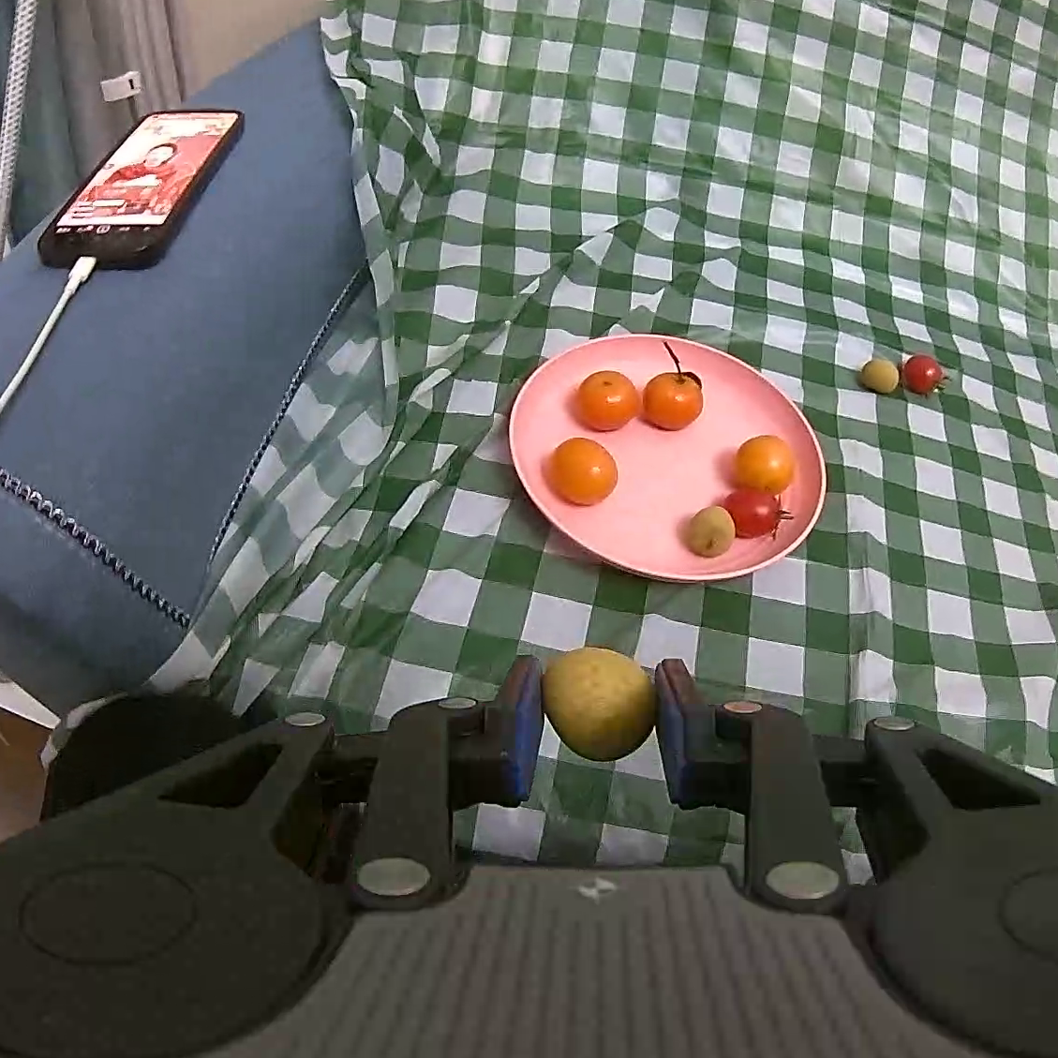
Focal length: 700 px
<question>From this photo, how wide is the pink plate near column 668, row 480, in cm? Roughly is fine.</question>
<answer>approx. 20 cm</answer>
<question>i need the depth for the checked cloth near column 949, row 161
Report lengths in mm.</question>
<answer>approx. 583 mm</answer>
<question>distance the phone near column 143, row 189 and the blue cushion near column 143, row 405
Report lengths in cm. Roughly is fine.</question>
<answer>approx. 14 cm</answer>
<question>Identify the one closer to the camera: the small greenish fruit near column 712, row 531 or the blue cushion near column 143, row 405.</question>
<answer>the blue cushion</answer>
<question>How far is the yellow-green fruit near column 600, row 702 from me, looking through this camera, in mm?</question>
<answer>approx. 124 mm</answer>
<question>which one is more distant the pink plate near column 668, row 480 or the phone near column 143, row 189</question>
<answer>the pink plate</answer>
